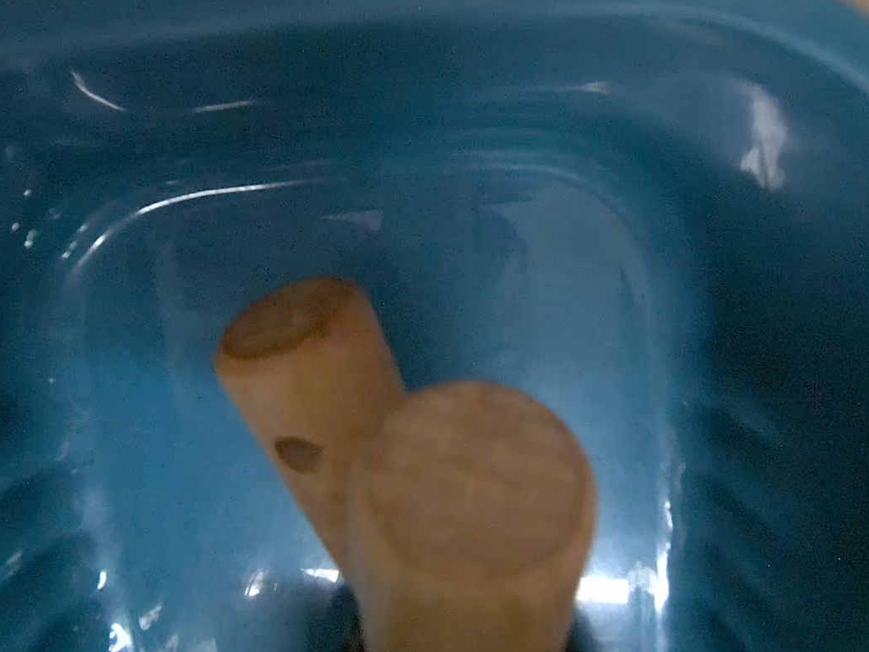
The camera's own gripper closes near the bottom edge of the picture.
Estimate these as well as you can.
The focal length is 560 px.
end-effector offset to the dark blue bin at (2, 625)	Left: 9.0 cm, then down: 1.2 cm, then forward: 0.8 cm.
